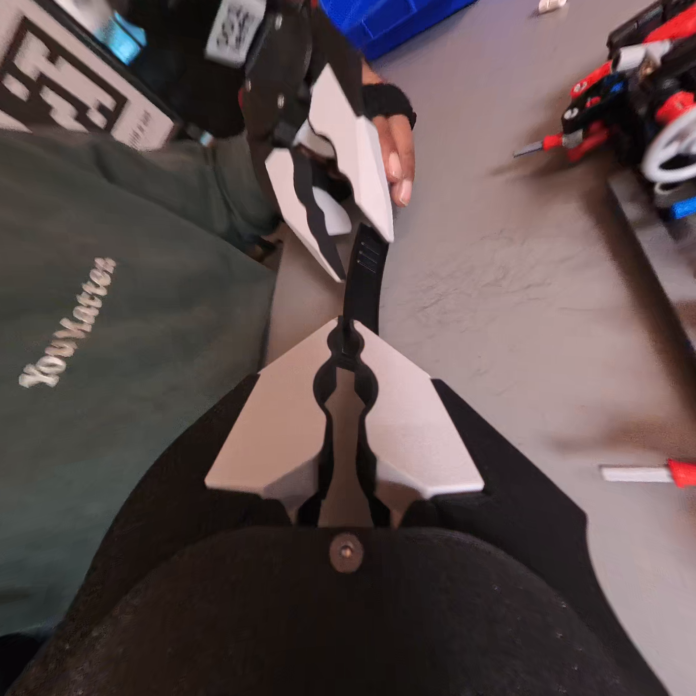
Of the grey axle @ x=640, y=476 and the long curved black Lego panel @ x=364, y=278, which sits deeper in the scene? the long curved black Lego panel
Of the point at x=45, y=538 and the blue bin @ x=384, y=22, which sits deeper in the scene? the blue bin @ x=384, y=22
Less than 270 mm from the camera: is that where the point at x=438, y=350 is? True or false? true
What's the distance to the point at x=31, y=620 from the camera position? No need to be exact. 19 cm
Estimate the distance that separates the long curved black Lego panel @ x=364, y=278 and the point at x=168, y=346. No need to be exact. 18 cm
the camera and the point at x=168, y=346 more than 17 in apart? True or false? false
